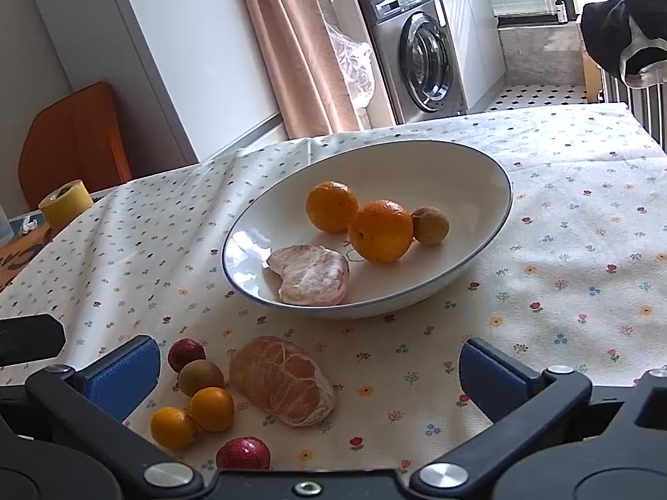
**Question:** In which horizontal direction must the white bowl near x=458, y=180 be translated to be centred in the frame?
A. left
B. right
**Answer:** A. left

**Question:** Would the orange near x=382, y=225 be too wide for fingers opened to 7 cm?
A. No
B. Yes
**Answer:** A. No

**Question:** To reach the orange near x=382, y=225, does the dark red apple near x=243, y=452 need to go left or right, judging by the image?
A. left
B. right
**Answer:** B. right

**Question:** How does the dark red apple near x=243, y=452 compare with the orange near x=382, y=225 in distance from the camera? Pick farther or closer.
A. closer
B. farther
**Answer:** A. closer

